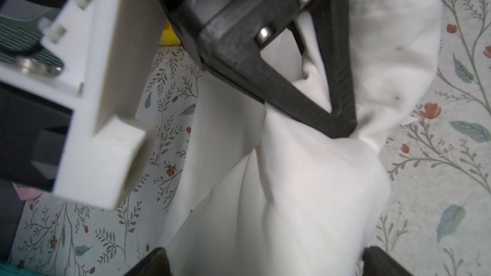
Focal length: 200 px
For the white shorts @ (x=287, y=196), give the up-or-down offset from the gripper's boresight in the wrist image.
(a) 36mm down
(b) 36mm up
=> (b)
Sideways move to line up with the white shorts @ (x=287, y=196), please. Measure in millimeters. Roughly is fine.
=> 9mm right
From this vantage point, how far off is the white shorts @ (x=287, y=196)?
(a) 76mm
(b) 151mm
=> (a)
